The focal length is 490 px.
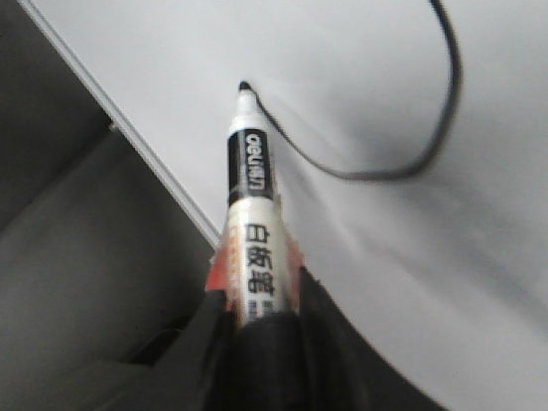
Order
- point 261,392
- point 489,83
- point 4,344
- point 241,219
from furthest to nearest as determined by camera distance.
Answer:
point 4,344
point 241,219
point 489,83
point 261,392

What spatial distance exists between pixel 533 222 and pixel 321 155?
0.235 ft

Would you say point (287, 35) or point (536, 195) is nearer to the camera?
point (536, 195)

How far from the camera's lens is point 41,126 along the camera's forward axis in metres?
1.006

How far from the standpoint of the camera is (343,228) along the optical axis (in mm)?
190

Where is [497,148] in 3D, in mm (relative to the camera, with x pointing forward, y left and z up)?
(119, -53, 14)

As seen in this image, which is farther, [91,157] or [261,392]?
[91,157]

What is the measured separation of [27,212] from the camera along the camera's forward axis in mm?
1146

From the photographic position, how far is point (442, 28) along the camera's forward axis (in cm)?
11.2

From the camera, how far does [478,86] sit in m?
0.113

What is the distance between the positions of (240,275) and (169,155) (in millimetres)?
175

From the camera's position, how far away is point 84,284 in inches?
42.80

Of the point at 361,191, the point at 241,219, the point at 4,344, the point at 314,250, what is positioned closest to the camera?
the point at 241,219

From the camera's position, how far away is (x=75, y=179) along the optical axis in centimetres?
114.8

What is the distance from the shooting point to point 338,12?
13.1 centimetres

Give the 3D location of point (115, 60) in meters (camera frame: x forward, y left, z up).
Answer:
(0.278, 0.091, 0.084)

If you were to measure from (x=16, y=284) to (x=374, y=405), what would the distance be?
1234 mm

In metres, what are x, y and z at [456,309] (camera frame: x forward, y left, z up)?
(0.168, -0.061, -0.035)

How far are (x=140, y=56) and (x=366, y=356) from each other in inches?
8.22

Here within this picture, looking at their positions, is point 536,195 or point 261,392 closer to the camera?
point 261,392

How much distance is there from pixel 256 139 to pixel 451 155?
60mm

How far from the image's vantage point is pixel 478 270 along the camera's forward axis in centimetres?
14.9

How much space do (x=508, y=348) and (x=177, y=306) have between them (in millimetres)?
917
